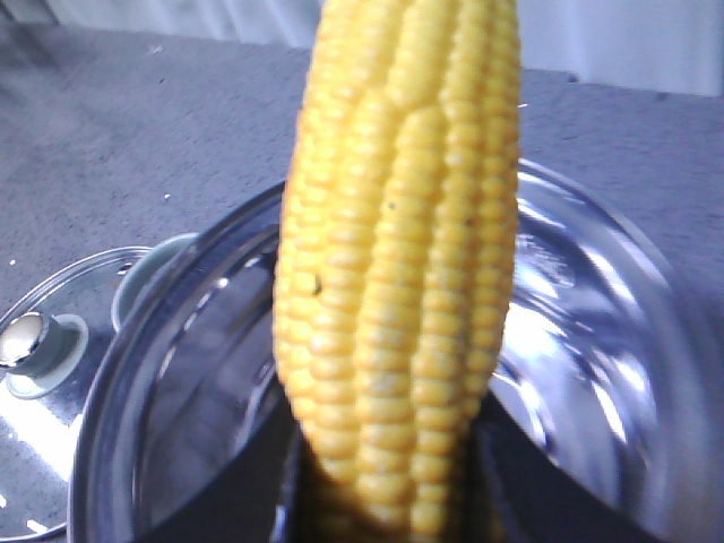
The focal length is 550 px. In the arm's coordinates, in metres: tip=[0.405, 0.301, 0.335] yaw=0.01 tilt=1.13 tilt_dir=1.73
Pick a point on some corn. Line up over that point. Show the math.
Corn: at (393, 282)
Going straight down, the gripper lands at: (369, 410)
Error right in the image ≈ 0.018 m
Error up in the image ≈ -0.004 m
Image right, in the arm's axes = (cos(yaw), sin(yaw)) = (cos(0.01), sin(0.01)) = (1.000, 0.010)
Image up, in the arm's axes = (-sin(yaw), cos(yaw)) = (-0.010, 1.000)
Move = error right × image right + error up × image up = 0.018 × (1.000, 0.010) + (-0.004) × (-0.010, 1.000) = (0.018, -0.004) m
Goal = tip + move = (0.405, 0.301) + (0.018, -0.004) = (0.423, 0.297) m
Length of the move = √(0.018² + (-0.004)²) = 0.018 m
Lined up to begin with (within 0.02 m)? 0.018 < 0.02, so yes
